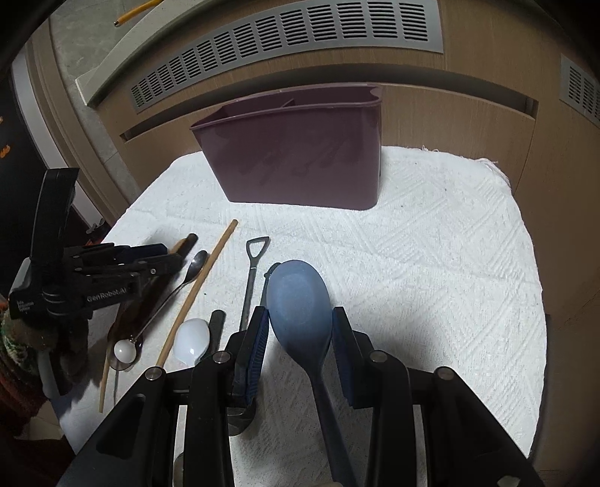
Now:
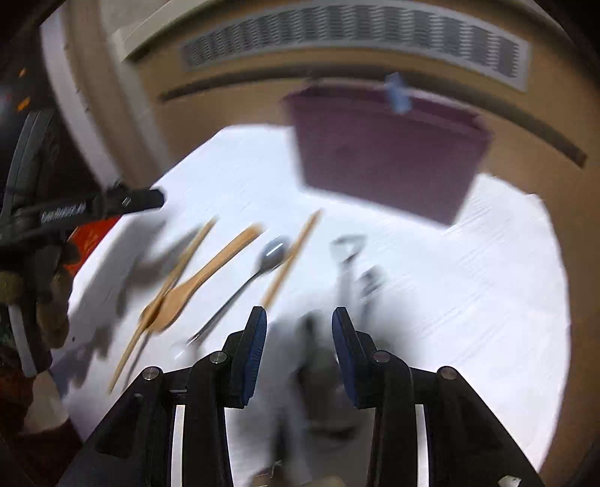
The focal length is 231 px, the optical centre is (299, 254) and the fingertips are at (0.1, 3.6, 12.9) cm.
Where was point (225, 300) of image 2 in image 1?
[160, 309]
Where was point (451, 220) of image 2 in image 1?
[366, 202]
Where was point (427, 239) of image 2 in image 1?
[338, 227]
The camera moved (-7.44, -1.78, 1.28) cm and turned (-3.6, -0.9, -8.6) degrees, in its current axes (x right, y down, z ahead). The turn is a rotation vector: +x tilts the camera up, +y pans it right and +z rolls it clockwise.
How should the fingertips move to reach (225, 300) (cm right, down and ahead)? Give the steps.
In image 1: (160, 309)
Lens distortion: too large to triangulate
Depth ≈ 17.8 cm
Right of the camera ≈ -6.0 cm
Down from the camera ≈ 3.7 cm
Offset = (right, down, depth) − fingertips = (-6.0, 3.7, 17.8) − (0.1, 3.6, 12.9) = (-6.1, 0.1, 4.9) cm
Between the fingers? no
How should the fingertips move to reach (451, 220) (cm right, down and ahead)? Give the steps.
In image 1: (366, 202)
Lens distortion: too large to triangulate
Depth ≈ 18.9 cm
Right of the camera ≈ 14.9 cm
Down from the camera ≈ -3.3 cm
Offset = (right, down, depth) − fingertips = (14.9, -3.3, 18.9) − (0.1, 3.6, 12.9) = (14.8, -6.9, 6.0) cm
Between the fingers? no
